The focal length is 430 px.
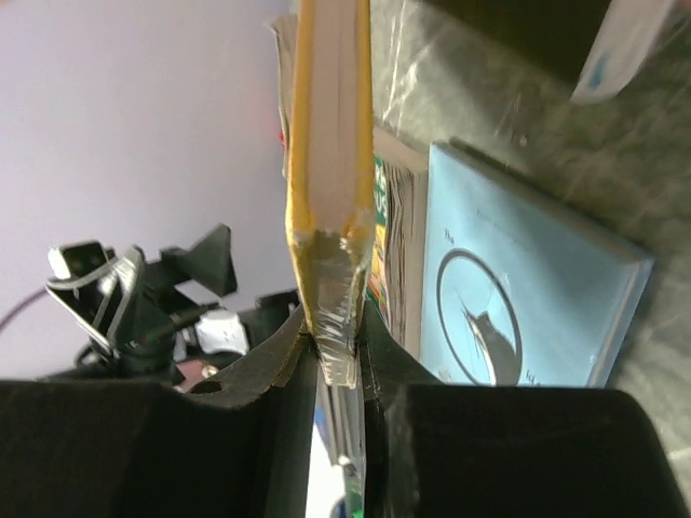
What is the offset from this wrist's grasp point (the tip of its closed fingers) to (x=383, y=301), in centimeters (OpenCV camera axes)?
(3.1, 2.0, 22.1)

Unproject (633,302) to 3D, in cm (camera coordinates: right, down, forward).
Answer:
(10.3, 1.7, 15.5)

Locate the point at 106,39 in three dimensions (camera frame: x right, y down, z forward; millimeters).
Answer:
(-337, -296, 570)

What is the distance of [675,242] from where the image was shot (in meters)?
0.14

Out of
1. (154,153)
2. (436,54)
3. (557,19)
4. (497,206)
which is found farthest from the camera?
(154,153)

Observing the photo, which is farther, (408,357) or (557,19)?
(557,19)

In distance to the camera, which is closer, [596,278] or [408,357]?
[408,357]

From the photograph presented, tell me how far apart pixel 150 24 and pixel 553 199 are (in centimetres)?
60.9

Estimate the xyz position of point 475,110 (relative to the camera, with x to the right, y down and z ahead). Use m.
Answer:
(0.067, -0.081, 0.233)

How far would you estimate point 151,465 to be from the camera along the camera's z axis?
3.3cm

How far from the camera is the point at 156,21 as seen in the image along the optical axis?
0.58 metres

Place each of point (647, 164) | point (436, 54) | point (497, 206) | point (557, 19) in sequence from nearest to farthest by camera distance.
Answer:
point (647, 164)
point (557, 19)
point (497, 206)
point (436, 54)

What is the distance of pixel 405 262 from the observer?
1.029 feet

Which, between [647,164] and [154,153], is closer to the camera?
[647,164]

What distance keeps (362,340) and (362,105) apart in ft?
0.18

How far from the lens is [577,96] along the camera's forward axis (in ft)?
0.54

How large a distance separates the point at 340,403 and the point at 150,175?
1.682 ft

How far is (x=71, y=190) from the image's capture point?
0.66m

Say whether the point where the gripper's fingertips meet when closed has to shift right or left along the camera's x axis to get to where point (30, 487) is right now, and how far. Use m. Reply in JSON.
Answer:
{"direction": "left", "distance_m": 0.017}

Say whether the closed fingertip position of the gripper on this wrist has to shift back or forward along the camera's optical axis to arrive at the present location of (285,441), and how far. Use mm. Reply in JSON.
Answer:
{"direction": "back", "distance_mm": 78}

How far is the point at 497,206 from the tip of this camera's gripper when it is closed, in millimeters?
107

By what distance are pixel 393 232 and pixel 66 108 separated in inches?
22.18

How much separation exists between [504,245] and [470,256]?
0.04 meters

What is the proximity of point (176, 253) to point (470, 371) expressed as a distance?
12.79 inches

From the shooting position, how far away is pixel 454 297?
0.900ft

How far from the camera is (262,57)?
644mm

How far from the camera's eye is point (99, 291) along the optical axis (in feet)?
1.16
